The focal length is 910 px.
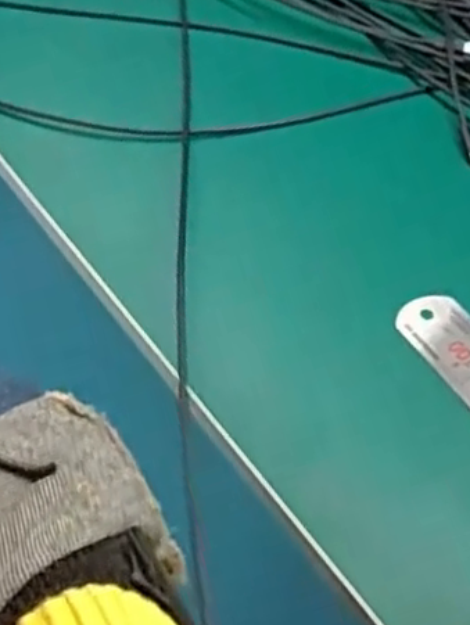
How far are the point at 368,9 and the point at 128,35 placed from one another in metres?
0.182

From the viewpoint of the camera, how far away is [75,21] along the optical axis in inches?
26.94

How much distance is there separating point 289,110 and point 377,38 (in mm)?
96

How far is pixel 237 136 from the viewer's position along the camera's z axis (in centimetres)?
58.1

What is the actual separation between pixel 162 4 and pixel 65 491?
54.1cm

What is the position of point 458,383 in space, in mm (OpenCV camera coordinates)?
(110, 34, 460)

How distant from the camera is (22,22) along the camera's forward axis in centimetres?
69.1

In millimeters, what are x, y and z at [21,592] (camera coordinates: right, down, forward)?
(-48, 61, 209)

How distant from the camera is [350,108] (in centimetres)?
59.9

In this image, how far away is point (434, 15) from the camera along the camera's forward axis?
0.637m

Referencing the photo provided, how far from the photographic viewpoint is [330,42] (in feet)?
2.110

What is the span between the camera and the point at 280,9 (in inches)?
26.36

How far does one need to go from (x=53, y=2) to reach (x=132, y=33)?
83mm

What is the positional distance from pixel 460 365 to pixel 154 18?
14.69 inches

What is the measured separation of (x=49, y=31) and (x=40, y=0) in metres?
0.037

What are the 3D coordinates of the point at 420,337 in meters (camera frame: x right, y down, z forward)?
(0.096, 0.012, 0.479)

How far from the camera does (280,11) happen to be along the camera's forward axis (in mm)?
668

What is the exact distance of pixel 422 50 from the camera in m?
0.619
